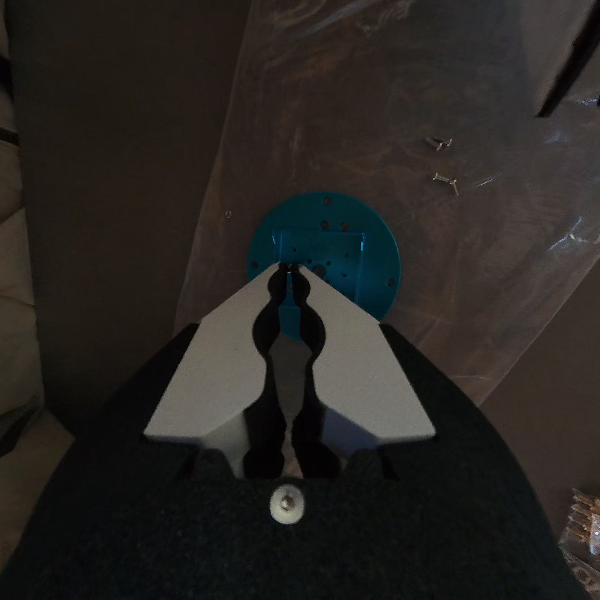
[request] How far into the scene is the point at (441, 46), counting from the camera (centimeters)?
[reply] 11.9 cm.
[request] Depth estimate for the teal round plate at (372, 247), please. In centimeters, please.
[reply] 14.5 cm.
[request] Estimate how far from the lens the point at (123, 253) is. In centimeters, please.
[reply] 19.5 cm.
